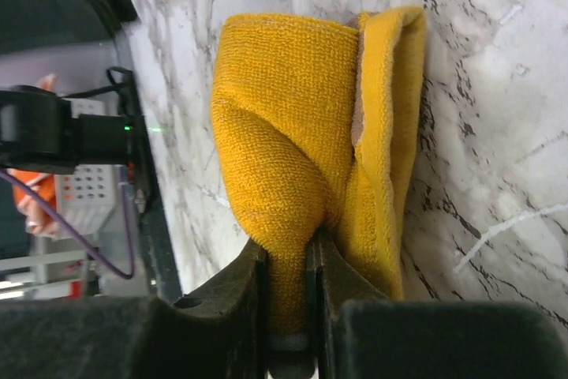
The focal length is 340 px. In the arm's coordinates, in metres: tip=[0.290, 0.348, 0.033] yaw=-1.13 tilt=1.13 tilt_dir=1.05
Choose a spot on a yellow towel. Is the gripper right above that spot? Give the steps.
Yellow towel: pixel (315, 132)
Going straight down, the gripper lands at: (331, 229)
Gap right in the picture ≈ 0.029 m (measured in the arm's xy plane; from this camera angle, the point appears left of the landing spot)
Gap up in the picture ≈ 0.040 m
Picture right, in the arm's axes = (cos(yaw), sin(yaw)) = (cos(-1.13), sin(-1.13)) = (0.427, -0.904)
Picture up, in the arm's axes = (-sin(yaw), cos(yaw)) = (0.904, 0.427)
Move = gap right × picture right + gap up × picture up = 0.029 × (0.427, -0.904) + 0.040 × (0.904, 0.427) = (0.049, -0.009) m
Target = tip + move = (0.290, 0.348) + (0.049, -0.009) = (0.339, 0.339) m
Distance to move = √(0.049² + (-0.009)²) = 0.050 m
Lined up (within 0.02 m)? 0.050 ≥ 0.02, so no
